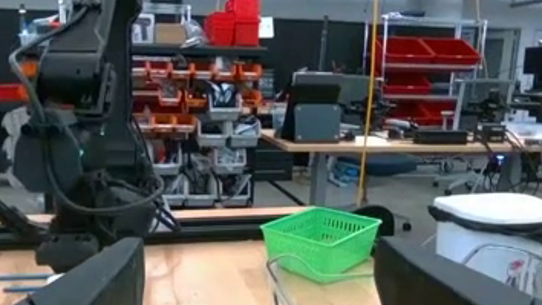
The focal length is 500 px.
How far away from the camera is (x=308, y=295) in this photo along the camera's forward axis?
0.606 meters

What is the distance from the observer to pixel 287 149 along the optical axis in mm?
2328

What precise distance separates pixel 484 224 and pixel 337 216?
133.0 cm

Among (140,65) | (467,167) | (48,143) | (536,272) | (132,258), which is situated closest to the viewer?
(132,258)

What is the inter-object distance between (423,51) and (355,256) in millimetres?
4838

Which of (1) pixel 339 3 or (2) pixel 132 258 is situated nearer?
(2) pixel 132 258

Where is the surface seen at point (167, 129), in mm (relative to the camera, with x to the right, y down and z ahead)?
(-488, -107, 2293)

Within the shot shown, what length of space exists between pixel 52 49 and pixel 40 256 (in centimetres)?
21.0

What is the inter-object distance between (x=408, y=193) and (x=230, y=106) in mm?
2588

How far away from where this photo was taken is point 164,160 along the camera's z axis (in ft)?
7.707

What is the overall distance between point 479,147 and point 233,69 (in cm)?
129.5

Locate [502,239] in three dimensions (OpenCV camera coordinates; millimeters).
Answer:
(840, 322, 1915)

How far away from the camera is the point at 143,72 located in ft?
7.490

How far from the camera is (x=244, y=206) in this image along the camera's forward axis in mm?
2432

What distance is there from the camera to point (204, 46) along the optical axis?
228.3 cm

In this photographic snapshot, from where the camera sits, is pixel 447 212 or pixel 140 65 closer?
pixel 447 212

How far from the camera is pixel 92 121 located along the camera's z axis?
480mm

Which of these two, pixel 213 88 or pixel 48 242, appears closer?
pixel 48 242

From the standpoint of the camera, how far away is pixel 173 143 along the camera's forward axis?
2.351m

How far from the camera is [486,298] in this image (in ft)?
0.257

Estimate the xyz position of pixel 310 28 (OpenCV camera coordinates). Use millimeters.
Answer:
(388, -1298, 5353)

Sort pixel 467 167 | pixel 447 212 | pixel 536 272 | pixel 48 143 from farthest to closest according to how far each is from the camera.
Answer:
pixel 467 167 > pixel 447 212 > pixel 536 272 > pixel 48 143

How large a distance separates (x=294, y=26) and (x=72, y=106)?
500.8cm
